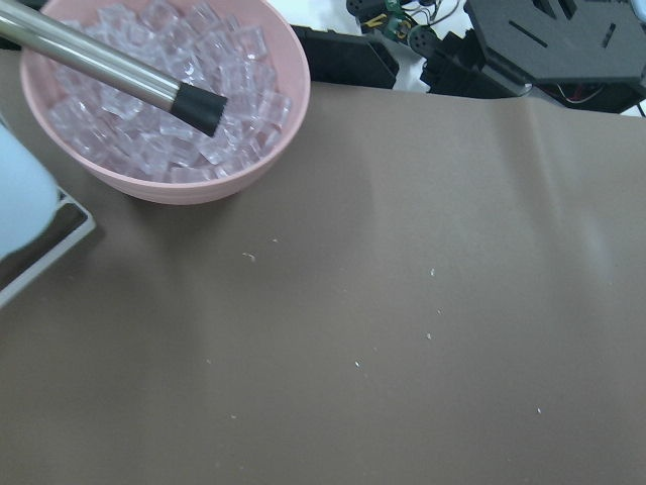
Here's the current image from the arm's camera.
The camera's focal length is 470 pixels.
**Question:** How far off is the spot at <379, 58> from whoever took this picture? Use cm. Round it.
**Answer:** 47

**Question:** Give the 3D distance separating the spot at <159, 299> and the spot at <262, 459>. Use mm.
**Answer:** 145

